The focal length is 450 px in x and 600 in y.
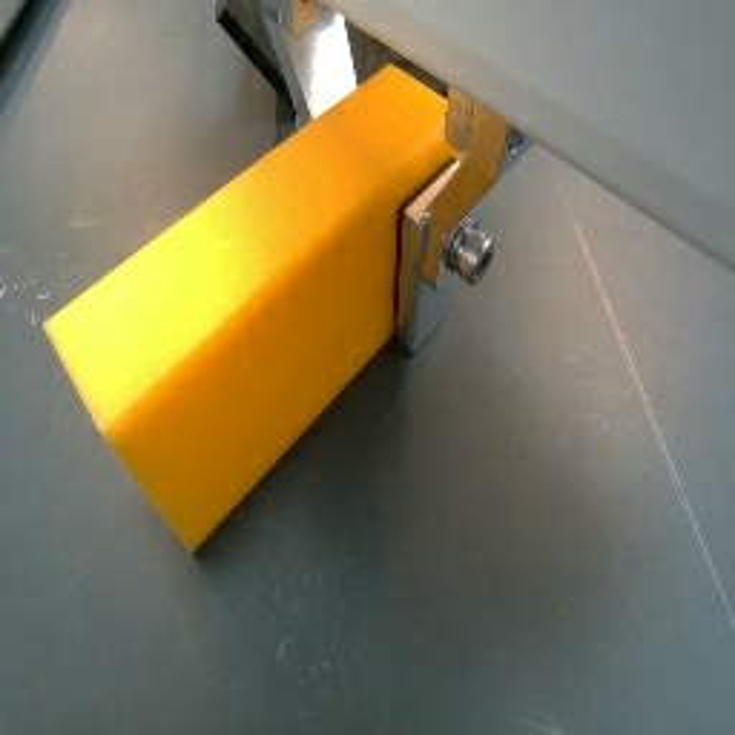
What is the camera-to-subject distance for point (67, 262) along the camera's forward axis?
0.532 ft

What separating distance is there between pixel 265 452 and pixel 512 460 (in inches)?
2.62

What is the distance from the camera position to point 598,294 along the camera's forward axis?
149mm

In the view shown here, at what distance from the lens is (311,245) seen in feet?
0.305

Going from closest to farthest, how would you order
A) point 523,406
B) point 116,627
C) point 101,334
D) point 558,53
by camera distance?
1. point 558,53
2. point 101,334
3. point 116,627
4. point 523,406

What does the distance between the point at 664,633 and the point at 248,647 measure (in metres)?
0.097

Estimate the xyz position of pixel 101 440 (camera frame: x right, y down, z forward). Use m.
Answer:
(-0.075, 0.016, 0.129)

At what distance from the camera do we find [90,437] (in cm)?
13.0

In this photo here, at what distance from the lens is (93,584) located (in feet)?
0.366

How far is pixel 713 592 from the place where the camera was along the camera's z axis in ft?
0.350

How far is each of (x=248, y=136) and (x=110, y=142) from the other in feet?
0.200

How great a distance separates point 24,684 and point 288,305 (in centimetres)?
9.0

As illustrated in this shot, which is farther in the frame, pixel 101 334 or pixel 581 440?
pixel 581 440

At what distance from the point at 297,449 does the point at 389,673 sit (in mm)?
50

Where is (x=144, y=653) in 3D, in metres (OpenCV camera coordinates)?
(-0.050, 0.050, 0.104)

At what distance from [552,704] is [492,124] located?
0.094 metres

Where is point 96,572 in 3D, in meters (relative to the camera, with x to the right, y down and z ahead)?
(-0.067, 0.039, 0.113)

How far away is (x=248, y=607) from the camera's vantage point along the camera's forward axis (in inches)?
4.25

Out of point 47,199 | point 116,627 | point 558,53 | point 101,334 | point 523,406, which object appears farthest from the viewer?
point 47,199

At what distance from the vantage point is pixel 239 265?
0.297ft

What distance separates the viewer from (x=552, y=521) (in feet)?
0.379

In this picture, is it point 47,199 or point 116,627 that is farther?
point 47,199

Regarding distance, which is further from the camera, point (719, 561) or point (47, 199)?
point (47, 199)
